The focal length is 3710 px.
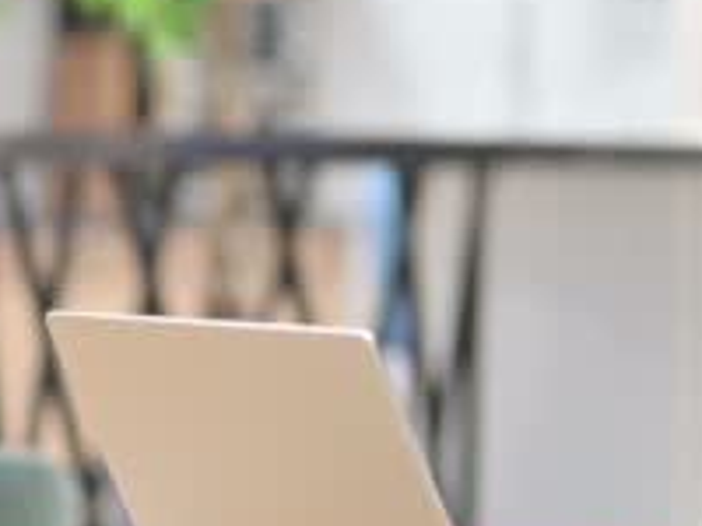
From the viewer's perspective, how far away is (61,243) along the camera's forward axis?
6.12 meters

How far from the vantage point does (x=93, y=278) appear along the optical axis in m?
9.43

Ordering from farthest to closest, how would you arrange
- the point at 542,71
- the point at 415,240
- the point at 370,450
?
1. the point at 542,71
2. the point at 415,240
3. the point at 370,450

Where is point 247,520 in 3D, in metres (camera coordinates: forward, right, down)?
(1.86, -0.05, 0.13)

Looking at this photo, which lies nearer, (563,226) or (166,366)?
(166,366)

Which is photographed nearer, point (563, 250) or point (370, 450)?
point (370, 450)

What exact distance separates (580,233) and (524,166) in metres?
0.14

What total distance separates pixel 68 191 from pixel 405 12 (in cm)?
396

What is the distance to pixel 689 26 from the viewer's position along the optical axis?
6.29 meters

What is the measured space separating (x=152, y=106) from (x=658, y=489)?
4264 mm

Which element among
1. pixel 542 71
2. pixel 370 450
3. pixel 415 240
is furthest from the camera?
pixel 542 71

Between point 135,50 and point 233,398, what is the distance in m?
7.99

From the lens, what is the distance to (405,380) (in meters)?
8.01

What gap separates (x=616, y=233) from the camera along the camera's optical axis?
5.79 m

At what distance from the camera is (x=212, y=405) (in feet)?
6.06

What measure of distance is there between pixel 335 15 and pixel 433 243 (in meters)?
3.78

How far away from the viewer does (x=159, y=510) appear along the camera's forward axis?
1954mm

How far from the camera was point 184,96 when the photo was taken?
984 centimetres

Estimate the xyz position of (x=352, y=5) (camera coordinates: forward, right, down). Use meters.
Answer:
(9.94, 0.00, -0.69)

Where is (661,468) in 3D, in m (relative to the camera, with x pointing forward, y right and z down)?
(5.74, 0.48, 0.32)

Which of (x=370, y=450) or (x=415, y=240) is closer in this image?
(x=370, y=450)

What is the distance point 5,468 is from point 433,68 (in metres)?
6.48

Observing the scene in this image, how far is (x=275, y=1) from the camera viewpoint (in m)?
10.1
